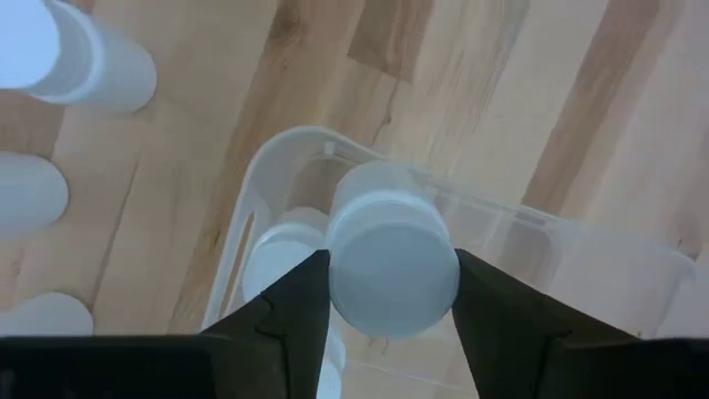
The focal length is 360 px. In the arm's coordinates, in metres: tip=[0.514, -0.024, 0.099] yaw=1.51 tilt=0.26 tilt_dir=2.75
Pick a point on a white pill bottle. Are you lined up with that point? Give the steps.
White pill bottle: at (394, 264)
Spot straight below the gripper: (389, 264)
Gap right in the image ≈ -0.001 m
Gap up in the image ≈ 0.004 m
Image right, in the arm's axes = (cos(yaw), sin(yaw)) = (cos(1.51), sin(1.51)) = (0.061, 0.998)
Image up, in the arm's axes = (-sin(yaw), cos(yaw)) = (-0.998, 0.061)
Move = gap right * image right + gap up * image up = -0.001 * (0.061, 0.998) + 0.004 * (-0.998, 0.061) = (-0.004, -0.001) m
New position = tip + move = (0.514, -0.024) + (-0.004, -0.001) = (0.510, -0.025) m
Distance to move = sqrt((-0.004)^2 + (-0.001)^2) = 0.004 m
Lined up (within 0.02 m)? 0.004 < 0.02, so yes
